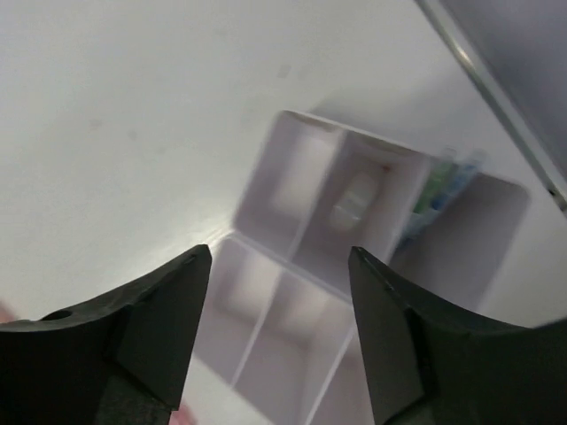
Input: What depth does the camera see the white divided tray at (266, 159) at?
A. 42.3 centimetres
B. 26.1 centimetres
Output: B
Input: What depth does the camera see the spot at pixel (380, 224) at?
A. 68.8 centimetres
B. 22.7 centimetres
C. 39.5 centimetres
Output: B
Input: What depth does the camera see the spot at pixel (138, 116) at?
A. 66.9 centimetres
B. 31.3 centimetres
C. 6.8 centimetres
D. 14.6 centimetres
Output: B
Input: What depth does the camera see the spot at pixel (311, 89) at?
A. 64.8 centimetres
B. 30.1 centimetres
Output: B
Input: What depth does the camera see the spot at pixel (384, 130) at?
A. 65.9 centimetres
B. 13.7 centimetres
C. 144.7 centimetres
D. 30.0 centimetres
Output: D
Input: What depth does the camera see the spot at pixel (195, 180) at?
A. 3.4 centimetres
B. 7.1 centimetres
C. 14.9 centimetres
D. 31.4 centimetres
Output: D
